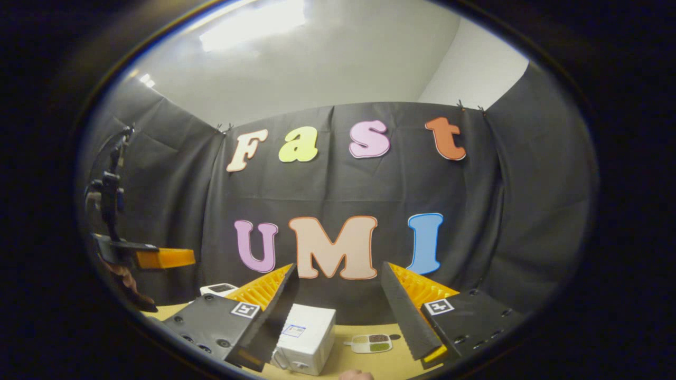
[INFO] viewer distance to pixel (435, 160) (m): 0.64
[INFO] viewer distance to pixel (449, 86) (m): 0.94
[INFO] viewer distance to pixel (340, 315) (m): 0.58
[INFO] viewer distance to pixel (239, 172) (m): 0.85
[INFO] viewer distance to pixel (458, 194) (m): 0.60
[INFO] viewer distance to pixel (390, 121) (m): 0.73
